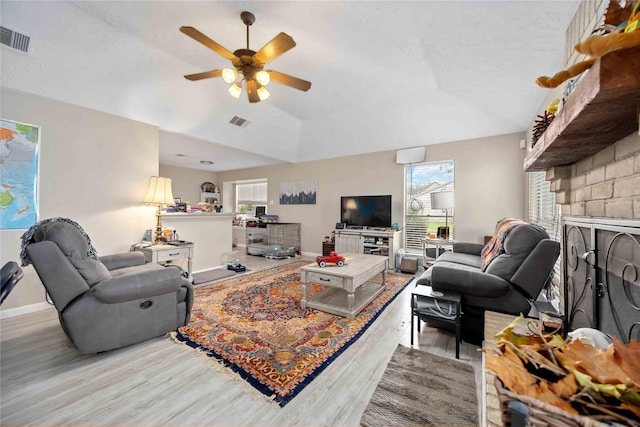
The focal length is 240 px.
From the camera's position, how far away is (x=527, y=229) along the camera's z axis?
198cm

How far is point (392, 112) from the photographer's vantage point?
4.03 metres

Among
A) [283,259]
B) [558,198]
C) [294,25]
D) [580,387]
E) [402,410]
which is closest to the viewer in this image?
[580,387]

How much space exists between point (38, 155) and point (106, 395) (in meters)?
2.84

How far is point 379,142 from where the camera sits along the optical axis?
484 cm

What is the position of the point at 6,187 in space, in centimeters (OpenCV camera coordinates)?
(-332, -28, 254)

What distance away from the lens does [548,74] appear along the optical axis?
2477 mm

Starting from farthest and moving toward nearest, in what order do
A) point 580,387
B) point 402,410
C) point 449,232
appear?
point 449,232 > point 402,410 > point 580,387

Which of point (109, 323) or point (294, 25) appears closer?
point (109, 323)

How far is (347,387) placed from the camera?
62.3 inches

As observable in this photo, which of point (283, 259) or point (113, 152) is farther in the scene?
point (283, 259)

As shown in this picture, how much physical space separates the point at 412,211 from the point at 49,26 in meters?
5.41

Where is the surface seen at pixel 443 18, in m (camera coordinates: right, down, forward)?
(1.08, -1.70, 2.09)

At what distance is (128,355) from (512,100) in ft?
16.1

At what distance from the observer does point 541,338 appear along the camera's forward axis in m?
0.71

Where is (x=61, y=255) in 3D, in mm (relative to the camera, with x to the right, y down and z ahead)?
(-1823, 296, 1692)

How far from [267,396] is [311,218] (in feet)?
15.6

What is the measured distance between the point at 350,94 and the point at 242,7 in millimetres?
1903

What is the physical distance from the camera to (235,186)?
8289mm

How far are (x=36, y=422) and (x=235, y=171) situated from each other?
7.03 meters

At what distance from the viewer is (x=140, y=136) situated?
11.5 ft

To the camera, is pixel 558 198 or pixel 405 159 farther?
pixel 405 159

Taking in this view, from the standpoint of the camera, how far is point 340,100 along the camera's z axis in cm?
391
